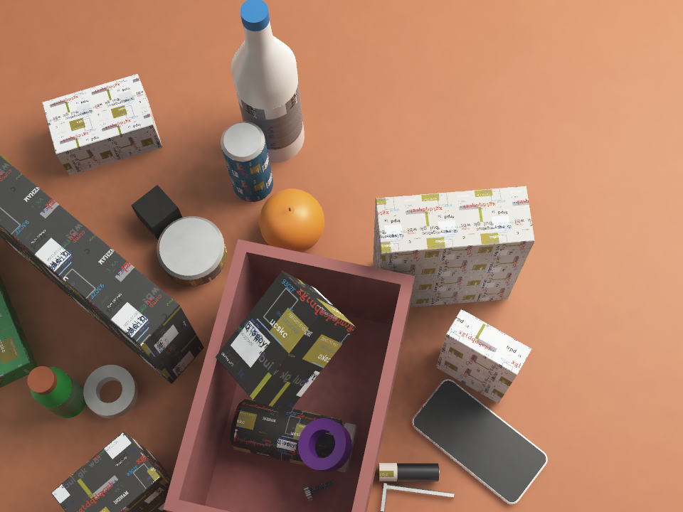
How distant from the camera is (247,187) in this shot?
1.28 metres

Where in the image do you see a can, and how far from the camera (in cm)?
[247, 161], 120.8 cm

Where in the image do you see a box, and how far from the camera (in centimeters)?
[284, 343], 104.2 centimeters

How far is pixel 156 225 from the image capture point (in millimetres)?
1278

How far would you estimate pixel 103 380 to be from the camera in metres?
1.24

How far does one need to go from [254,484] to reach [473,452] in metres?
0.26

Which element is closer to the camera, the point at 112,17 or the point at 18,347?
the point at 18,347

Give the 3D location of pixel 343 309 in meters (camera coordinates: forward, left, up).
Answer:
(1.253, -0.003, -0.066)

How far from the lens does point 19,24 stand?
1426mm

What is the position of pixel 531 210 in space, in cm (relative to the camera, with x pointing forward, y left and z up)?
(132.0, -24.6, 5.9)

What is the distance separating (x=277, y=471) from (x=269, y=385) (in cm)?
20.6

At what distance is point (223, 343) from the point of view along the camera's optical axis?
1.11 meters

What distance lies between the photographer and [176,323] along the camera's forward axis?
1121mm

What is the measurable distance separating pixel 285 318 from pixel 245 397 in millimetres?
226

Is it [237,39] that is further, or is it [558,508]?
[237,39]

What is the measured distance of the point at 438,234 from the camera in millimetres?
1085

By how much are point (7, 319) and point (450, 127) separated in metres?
0.62

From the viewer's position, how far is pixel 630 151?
4.416ft
